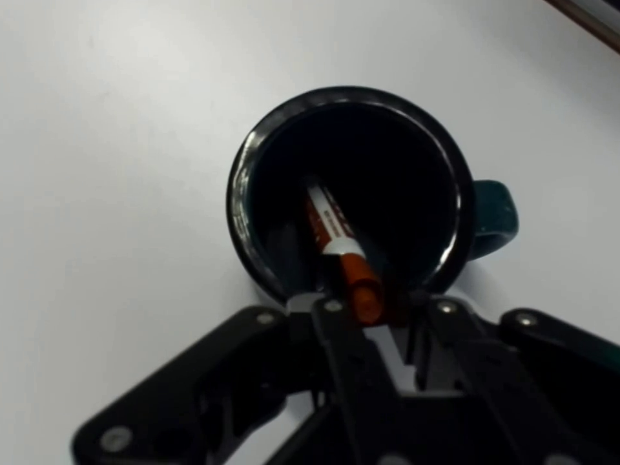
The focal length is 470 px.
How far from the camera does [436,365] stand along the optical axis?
114 mm

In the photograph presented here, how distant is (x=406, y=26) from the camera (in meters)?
0.333

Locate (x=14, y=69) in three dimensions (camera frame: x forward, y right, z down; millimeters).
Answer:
(301, -196, -108)

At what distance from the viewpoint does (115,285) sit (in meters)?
0.267

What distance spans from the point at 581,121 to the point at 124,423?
13.24 inches

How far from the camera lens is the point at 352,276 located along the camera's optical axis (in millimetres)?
160

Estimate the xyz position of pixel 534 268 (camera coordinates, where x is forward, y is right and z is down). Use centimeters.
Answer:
(29.3, 13.3, 2.2)

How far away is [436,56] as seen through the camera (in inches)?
12.93

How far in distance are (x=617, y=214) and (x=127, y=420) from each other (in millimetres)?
318

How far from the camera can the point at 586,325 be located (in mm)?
286

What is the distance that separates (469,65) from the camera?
329 mm

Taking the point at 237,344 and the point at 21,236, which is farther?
the point at 21,236

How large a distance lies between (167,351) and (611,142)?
30.6 centimetres

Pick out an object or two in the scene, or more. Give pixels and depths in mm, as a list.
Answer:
- marker (334, 227): 198 mm

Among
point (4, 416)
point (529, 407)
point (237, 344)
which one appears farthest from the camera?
point (4, 416)

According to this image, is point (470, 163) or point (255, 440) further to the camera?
point (470, 163)

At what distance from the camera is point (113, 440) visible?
7.9cm
